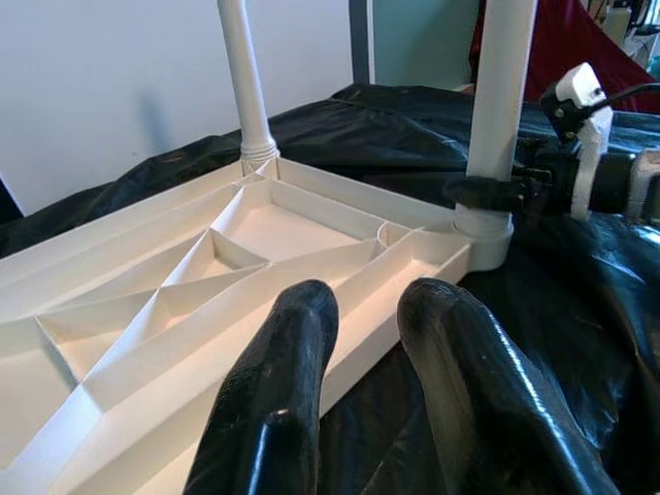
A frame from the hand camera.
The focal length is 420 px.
How far away does the ribbed underside at <207, 278> sit from the point where this was shot (centimeters)?

31.7

When you look at this picture and think about how far things are from the camera, which would you say is nearer, the spot at <198, 219> or the spot at <607, 250>?

spot at <607, 250>

how far between the spot at <229, 416> and the ribbed underside at <207, 278>
Measure in centimeters.

26.9

camera to the spot at <35, 441> distance pls
Measure in centimeters.

21.5

The spot at <464, 230> is how far from the camera (centimeters)?

34.3

Give me the direct distance from the spot at <464, 230> to the spot at <607, 250>. Measure in centimeters.

12.0

What's the camera's distance to the spot at <229, 416> (centimeters)?

6.0

